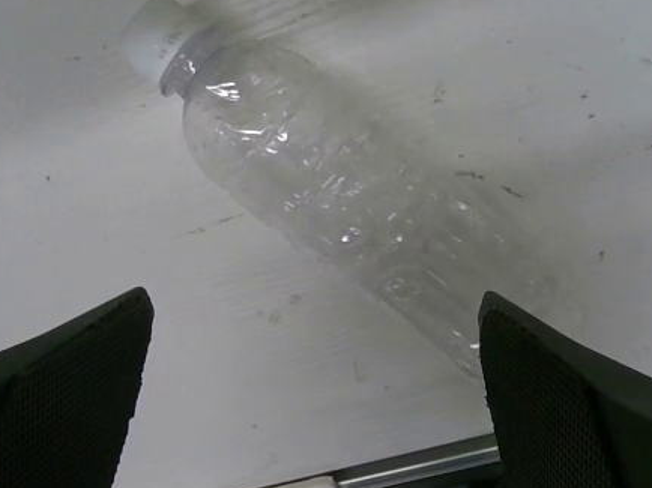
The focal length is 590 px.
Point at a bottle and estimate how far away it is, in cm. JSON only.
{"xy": [313, 165], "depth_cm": 27.3}
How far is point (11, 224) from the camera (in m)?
0.290
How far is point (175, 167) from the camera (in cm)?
27.6
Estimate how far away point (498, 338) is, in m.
0.129
